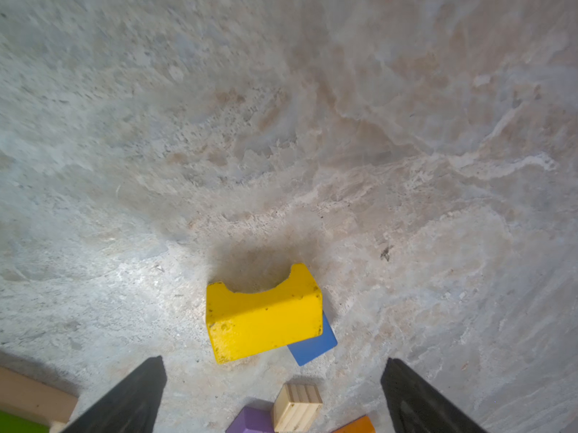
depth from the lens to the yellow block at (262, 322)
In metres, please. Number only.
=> 0.117
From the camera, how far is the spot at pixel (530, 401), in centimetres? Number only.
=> 31.8
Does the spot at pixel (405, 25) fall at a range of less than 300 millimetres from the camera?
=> Yes
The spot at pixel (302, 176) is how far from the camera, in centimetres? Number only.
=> 13.0
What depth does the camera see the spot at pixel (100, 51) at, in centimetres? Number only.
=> 9.0
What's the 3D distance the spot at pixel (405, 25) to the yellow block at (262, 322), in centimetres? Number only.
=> 14.8
